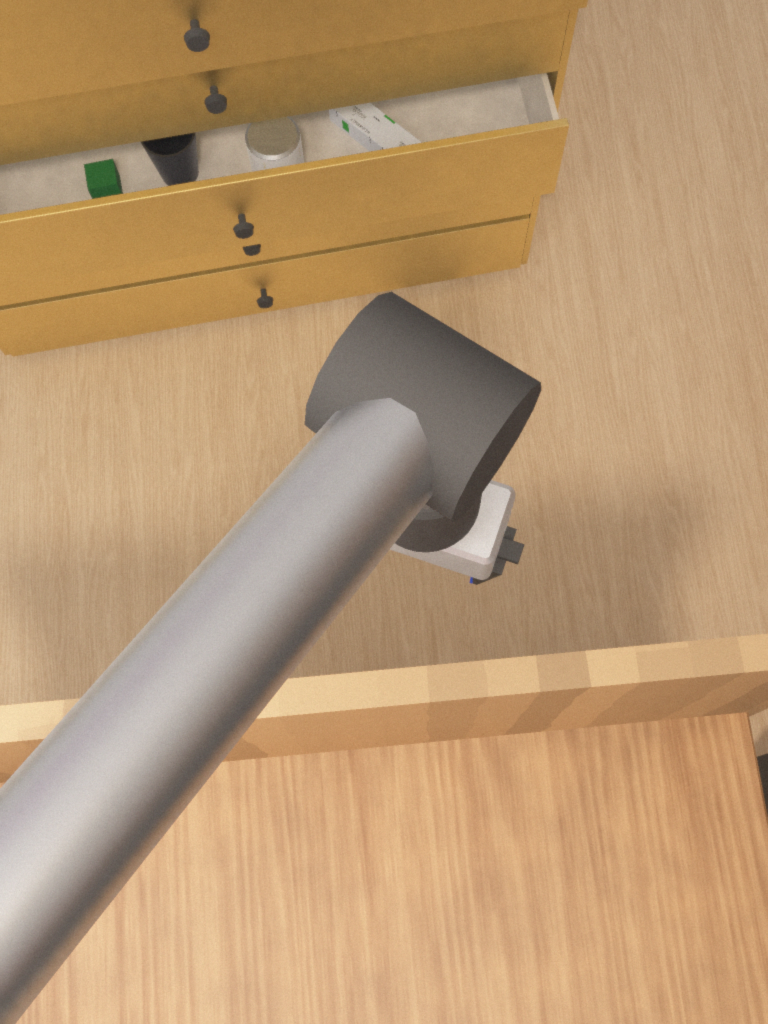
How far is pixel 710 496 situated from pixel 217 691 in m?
1.584

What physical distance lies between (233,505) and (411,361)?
1.442m

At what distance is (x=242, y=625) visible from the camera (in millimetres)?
386

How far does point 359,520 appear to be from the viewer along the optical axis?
1.362 ft

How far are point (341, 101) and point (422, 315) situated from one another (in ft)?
3.588

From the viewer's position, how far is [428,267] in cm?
190.4

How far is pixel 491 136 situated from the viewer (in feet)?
4.814

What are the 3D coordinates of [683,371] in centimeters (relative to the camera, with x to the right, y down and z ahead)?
(50.1, -23.5, 191.3)

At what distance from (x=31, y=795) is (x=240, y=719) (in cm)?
7.1

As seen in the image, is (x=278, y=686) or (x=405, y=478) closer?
(x=278, y=686)

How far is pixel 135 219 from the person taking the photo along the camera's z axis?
4.891 ft

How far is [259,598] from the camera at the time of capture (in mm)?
391

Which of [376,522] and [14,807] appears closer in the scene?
[14,807]

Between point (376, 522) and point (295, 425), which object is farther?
point (295, 425)

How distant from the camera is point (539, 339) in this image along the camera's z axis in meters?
1.935

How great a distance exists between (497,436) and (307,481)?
0.075 metres

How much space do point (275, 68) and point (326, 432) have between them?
107.0 centimetres

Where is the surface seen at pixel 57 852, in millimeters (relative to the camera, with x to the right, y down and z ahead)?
(-98, 102, 344)

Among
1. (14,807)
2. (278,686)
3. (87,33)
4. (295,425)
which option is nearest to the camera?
(14,807)

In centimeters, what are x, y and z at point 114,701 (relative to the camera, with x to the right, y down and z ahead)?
(-8.7, 6.1, 36.9)

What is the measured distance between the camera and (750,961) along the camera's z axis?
0.776 metres

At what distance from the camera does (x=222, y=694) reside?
378mm

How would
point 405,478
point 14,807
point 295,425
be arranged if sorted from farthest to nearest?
point 295,425 → point 405,478 → point 14,807
